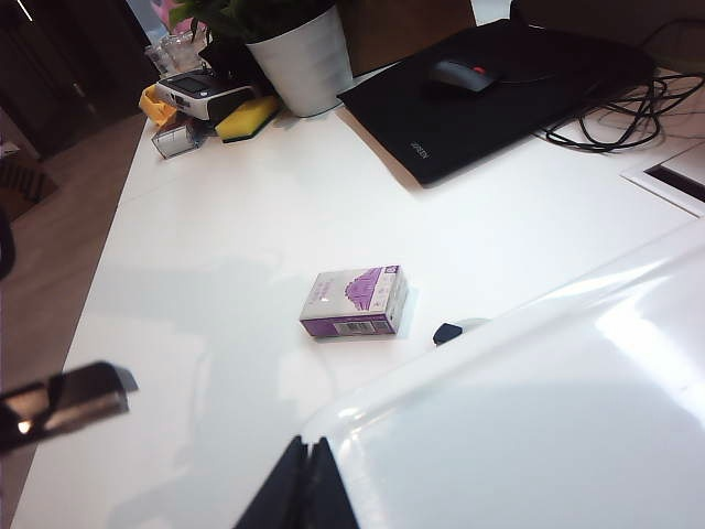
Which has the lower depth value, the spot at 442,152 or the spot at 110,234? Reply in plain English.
The spot at 442,152 is nearer.
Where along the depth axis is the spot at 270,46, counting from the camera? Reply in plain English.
Looks like 0.778 m.
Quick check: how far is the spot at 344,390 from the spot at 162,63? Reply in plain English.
Estimated: 1.107 m.
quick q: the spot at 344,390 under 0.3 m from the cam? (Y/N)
N.
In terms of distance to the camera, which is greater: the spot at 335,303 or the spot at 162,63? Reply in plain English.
The spot at 162,63, by depth.
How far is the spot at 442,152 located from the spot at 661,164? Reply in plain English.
About 0.204 m, straight-line.
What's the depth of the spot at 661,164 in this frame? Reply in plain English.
Roughly 0.429 m.
